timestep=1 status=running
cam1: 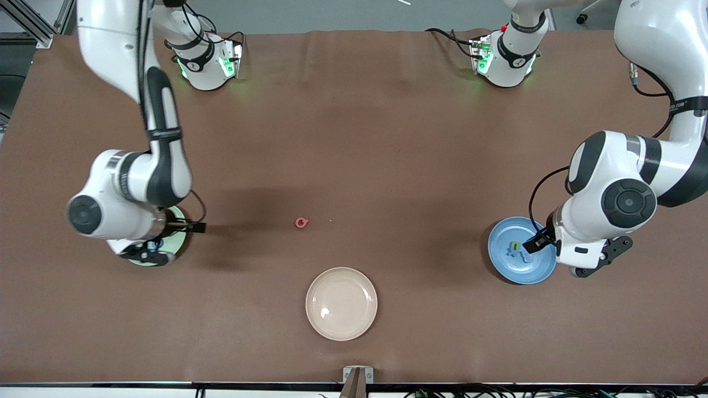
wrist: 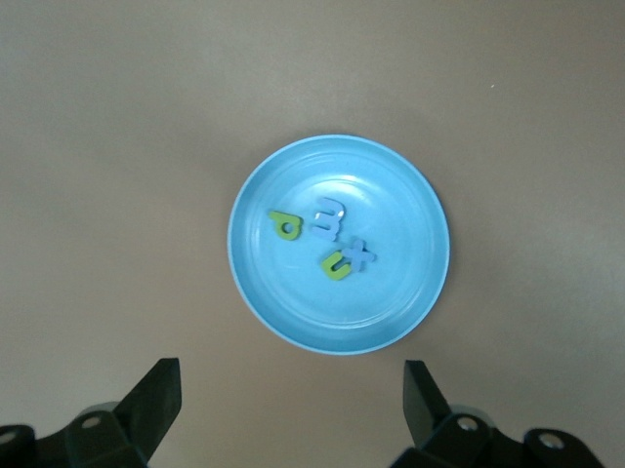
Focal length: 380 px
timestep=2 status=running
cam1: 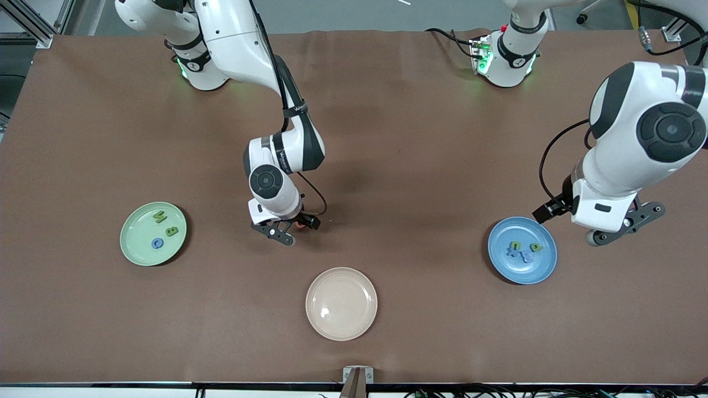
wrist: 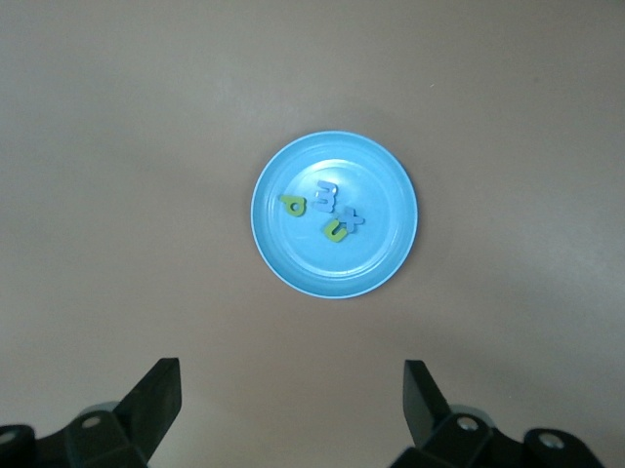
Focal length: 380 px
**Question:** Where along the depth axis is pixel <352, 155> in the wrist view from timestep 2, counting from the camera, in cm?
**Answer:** approximately 45.2 cm

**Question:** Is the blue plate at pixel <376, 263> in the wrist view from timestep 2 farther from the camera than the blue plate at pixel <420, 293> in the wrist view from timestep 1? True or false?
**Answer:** true

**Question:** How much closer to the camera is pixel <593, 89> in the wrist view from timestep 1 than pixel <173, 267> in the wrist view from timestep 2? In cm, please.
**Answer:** 22.5 cm

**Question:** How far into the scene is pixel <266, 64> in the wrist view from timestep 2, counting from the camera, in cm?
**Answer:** approximately 46.4 cm

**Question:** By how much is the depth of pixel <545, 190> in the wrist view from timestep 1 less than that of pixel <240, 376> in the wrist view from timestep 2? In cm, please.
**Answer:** 20.9 cm

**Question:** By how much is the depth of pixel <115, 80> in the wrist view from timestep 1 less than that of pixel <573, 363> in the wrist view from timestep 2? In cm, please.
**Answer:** 6.5 cm

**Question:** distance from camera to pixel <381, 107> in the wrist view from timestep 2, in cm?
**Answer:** approximately 44.7 cm

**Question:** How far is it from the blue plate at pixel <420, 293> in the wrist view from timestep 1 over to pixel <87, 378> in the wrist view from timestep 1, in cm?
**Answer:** approximately 40.6 cm

